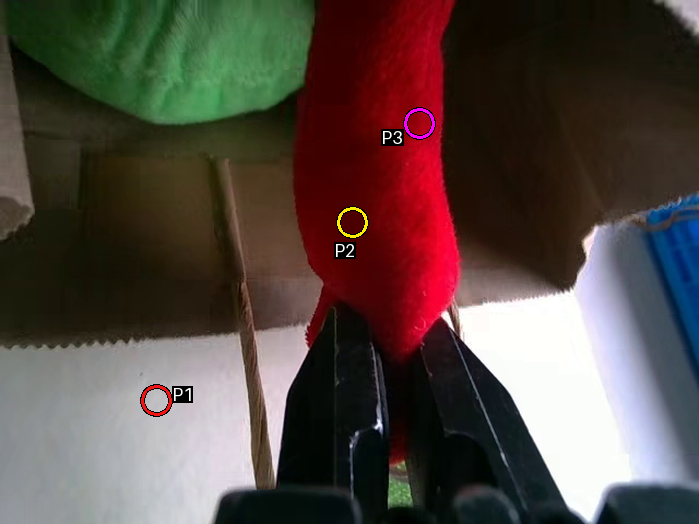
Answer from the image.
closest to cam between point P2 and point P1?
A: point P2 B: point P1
A
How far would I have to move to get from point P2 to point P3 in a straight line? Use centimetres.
2.0 cm
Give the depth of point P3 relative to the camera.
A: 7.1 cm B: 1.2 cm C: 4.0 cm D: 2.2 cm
A
